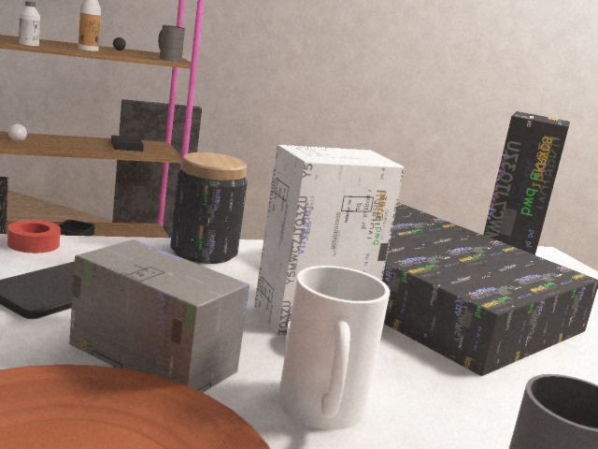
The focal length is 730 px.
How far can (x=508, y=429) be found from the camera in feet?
1.900

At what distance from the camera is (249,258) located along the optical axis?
2.818 feet

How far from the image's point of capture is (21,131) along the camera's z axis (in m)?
2.338

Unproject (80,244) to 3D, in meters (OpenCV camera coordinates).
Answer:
(-0.246, 0.023, 0.821)

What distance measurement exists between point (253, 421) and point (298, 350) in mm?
62

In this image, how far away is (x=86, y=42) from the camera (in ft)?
7.554

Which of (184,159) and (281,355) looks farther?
(184,159)

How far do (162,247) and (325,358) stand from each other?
0.379m

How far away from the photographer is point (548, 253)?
3.489 ft

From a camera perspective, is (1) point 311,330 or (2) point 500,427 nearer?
(1) point 311,330

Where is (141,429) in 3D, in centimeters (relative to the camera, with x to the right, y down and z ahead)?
(-10.7, 14.0, 49.7)

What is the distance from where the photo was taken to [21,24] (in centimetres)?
219.2

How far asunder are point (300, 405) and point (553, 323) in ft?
1.046

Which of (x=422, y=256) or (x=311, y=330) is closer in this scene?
(x=311, y=330)

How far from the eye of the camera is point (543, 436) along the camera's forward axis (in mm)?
439

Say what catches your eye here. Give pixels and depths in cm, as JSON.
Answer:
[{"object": "jar", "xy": [208, 208], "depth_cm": 79.7}, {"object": "mug", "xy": [319, 342], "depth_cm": 52.3}, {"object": "box", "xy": [158, 314], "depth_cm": 54.3}]

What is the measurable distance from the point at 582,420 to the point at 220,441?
24.2cm

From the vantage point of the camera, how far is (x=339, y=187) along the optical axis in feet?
2.139
